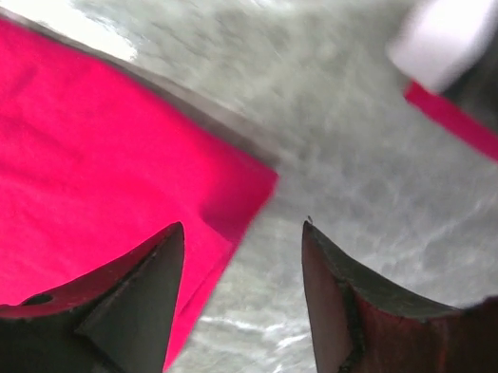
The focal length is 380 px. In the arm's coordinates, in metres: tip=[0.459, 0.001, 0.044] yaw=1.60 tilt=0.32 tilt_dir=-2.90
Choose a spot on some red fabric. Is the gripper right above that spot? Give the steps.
Red fabric: at (70, 164)
Going straight down, the gripper lands at: (247, 198)
Offset right in the picture: about -0.083 m
Offset up in the picture: about 0.012 m
Picture right, in the arm's axes = (cos(yaw), sin(yaw)) = (cos(1.60), sin(1.60)) = (-0.029, 1.000)
Picture up, in the arm's axes = (-sin(yaw), cos(yaw)) = (-1.000, -0.029)
Move = offset right * picture right + offset up * picture up = -0.083 * (-0.029, 1.000) + 0.012 * (-1.000, -0.029) = (-0.010, -0.083) m
Target = tip + move = (0.459, 0.001) + (-0.010, -0.083) = (0.449, -0.082) m
Distance to move = sqrt((-0.010)^2 + (-0.083)^2) = 0.084 m
Lined up (within 0.02 m)? 0.084 >= 0.02, so no
